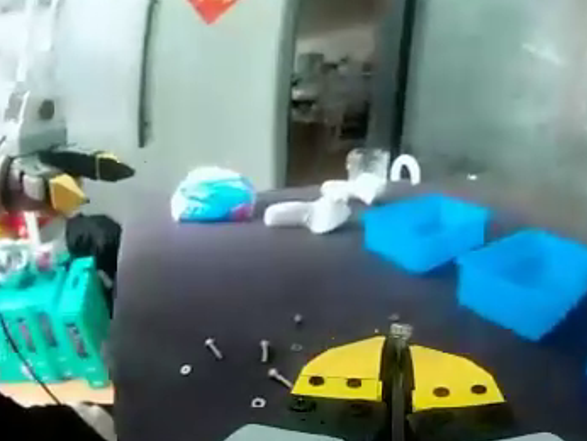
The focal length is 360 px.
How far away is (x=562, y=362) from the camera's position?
0.240 meters

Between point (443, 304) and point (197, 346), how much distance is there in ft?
0.843

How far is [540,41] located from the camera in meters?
0.492

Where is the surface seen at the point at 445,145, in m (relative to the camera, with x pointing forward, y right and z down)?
(0.795, 0.362, -0.181)

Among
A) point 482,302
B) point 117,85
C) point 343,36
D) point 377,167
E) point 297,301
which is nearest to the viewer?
point 482,302

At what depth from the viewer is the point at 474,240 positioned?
0.467m

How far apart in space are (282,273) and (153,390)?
8.95 inches

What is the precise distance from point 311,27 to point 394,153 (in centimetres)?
91.2

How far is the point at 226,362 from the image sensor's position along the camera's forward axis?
11.77 inches

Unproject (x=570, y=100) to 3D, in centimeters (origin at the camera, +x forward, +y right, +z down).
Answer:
(46.4, 47.5, -20.6)

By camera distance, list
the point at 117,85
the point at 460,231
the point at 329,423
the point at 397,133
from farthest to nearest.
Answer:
the point at 117,85 → the point at 397,133 → the point at 460,231 → the point at 329,423

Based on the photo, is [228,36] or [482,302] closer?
[482,302]

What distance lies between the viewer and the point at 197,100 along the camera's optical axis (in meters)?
1.642

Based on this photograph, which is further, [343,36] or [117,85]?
[117,85]

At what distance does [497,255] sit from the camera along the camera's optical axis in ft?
1.217

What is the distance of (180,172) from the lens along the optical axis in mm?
1745

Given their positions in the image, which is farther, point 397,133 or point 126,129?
point 126,129

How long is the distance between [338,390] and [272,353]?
241 millimetres

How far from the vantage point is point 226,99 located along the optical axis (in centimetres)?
167.3

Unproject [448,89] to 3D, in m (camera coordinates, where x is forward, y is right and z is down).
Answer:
(0.748, 0.356, -0.311)

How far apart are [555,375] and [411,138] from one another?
77.9 centimetres

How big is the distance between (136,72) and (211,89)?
39.8 centimetres

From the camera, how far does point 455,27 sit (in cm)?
68.6
